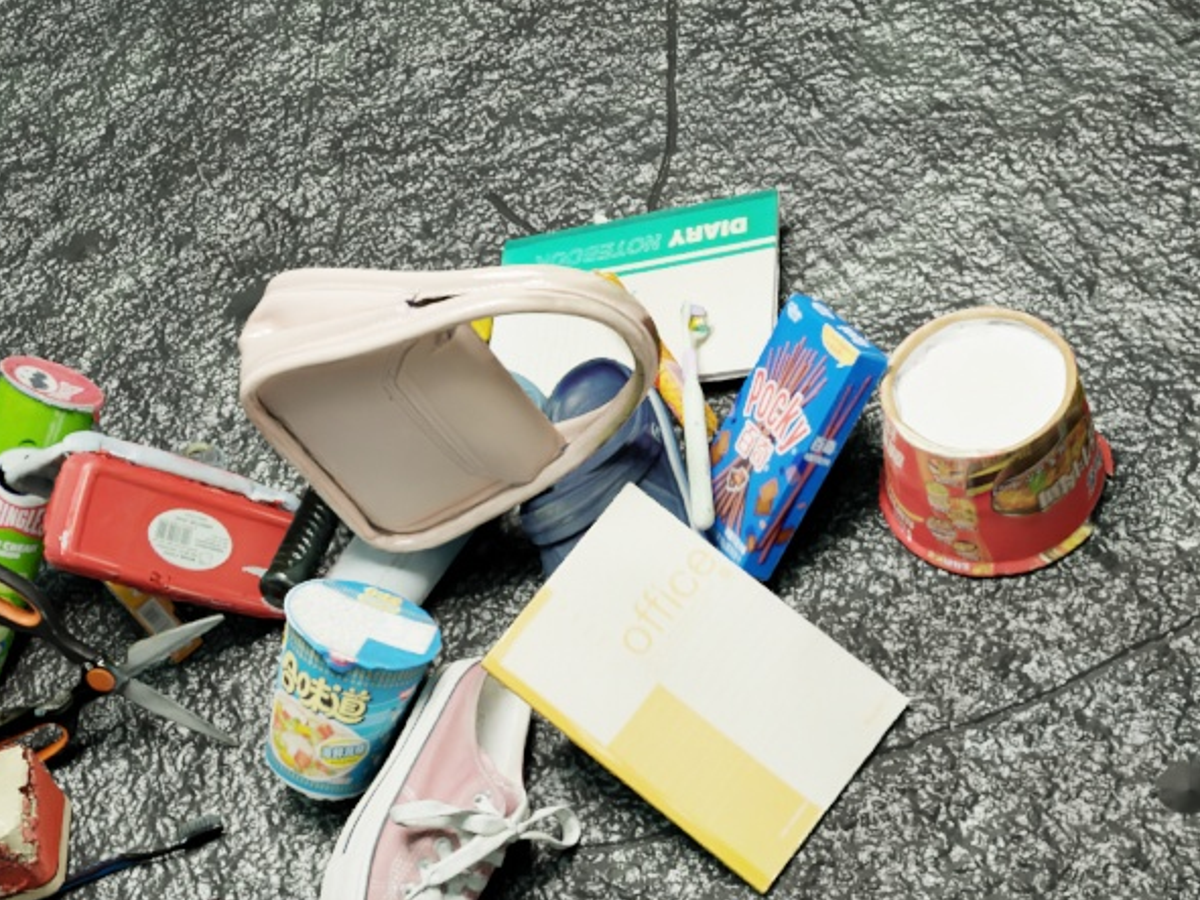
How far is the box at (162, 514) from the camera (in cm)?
122.8
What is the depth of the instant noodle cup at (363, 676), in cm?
114.0
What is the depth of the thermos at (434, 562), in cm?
123.5
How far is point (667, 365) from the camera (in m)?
1.232
